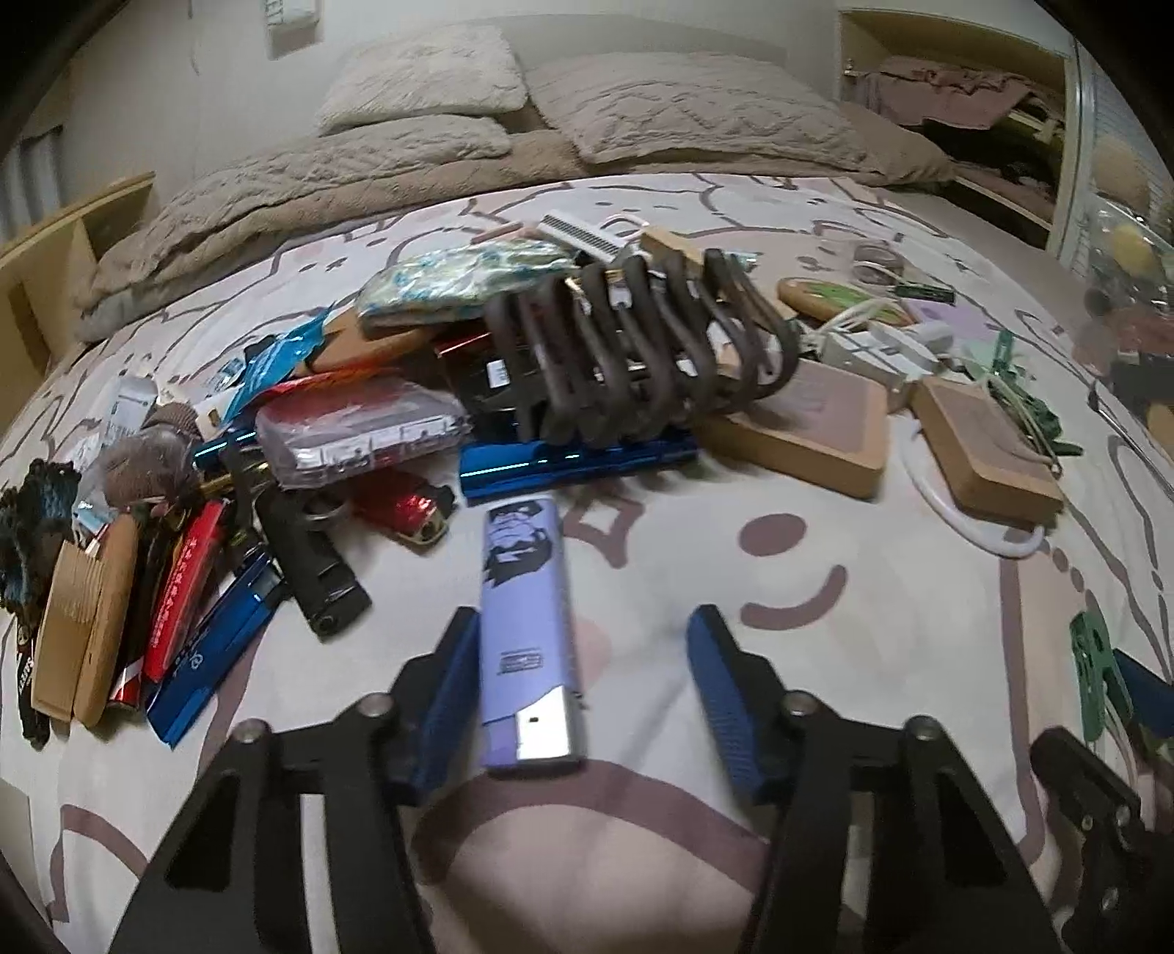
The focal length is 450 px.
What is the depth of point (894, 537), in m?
0.123
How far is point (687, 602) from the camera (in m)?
0.117
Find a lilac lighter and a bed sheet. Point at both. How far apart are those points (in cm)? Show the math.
Lilac lighter: at (532, 723), depth: about 9.0 cm
Bed sheet: at (870, 607), depth: about 10.8 cm
Difference in the image plane: about 9.6 cm
Depth difference = 10.8 - 9.0 = 1.8 cm
Total distance = sqrt(difference in the image plane^2 + depth difference^2) = sqrt(9.6^2 + 1.8^2) = 9.8 cm
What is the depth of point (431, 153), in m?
0.492
